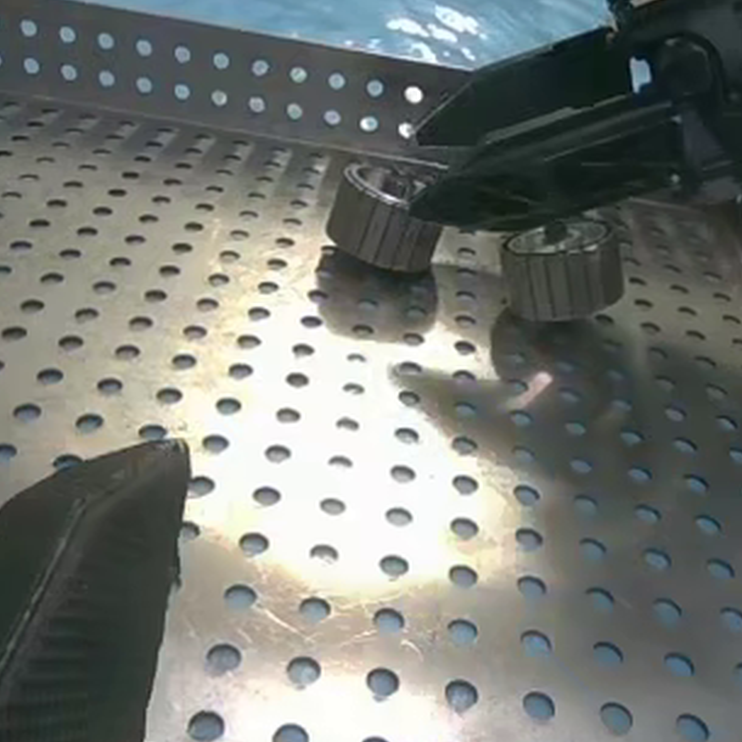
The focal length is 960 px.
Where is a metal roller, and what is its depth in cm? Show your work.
Pixel: (375, 227)
Endpoints: (337, 200), (438, 236)
Size in pixels = sqrt((438 - 337)^2 + (236 - 200)^2) = 107 px
Physical size ≈ 3.4 cm
Depth = focal length * physical size / size in pixels = 960 * 3.4 / 107 = 30.5 cm
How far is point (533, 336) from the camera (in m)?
0.287
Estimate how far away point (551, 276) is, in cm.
28.5
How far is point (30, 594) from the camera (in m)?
0.068
